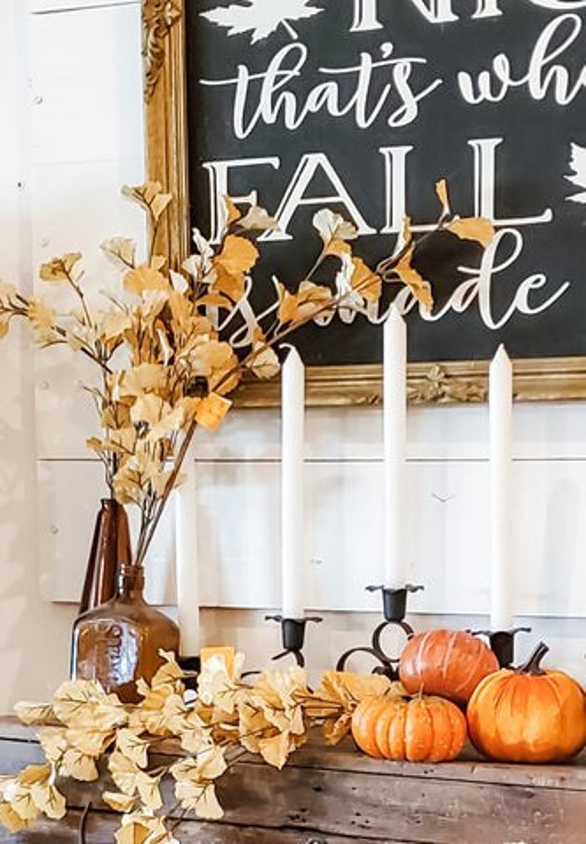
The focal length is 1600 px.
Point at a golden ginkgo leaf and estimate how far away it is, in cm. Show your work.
Position in the image: (414, 280)
Opposite edges: (402, 257), (430, 310)
Span in the image = √((430 − 402)² + (310 − 257)²) = 60 px
Physical span ≈ 5.4 cm
Distance = focal length × physical span ÷ span in the image = 1600 × 5.4 ÷ 60 = 144.0 cm
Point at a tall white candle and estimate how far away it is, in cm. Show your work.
Position in the image: (393, 451)
Opposite edges: (393, 306), (396, 588)
Span in the image = √((396 − 393)² + (588 − 306)²) = 282 px
Physical span ≈ 25.0 cm
Distance = focal length × physical span ÷ span in the image = 1600 × 25.0 ÷ 282 = 141.8 cm
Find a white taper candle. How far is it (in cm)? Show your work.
Position in the image: (500, 486)
Opposite edges: (500, 345), (500, 626)
Span in the image = 626 − 345 = 281 px
Physical span ≈ 24.6 cm
Distance = focal length × physical span ÷ span in the image = 1600 × 24.6 ÷ 281 = 140.1 cm
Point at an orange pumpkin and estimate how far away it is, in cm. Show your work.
Position in the image: (409, 728)
Opposite edges: (352, 723), (465, 732)
Span in the image = √((465 − 352)² + (732 − 723)²) = 113 px
Physical span ≈ 9.1 cm
Distance = focal length × physical span ÷ span in the image = 1600 × 9.1 ÷ 113 = 128.8 cm
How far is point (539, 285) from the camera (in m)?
1.465
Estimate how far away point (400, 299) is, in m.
1.501
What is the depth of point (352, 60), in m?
1.516
